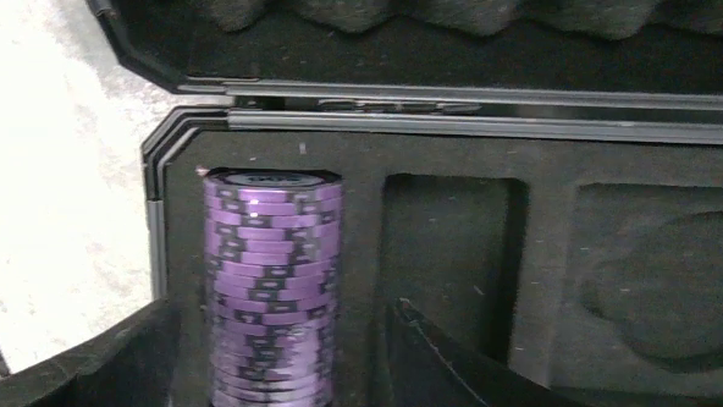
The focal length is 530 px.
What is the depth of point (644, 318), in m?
0.17
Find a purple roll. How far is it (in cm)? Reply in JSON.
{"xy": [254, 186], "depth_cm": 13.7}
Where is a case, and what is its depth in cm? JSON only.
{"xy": [570, 165], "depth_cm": 14.1}
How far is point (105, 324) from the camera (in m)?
0.23
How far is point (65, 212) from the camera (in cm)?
21.6
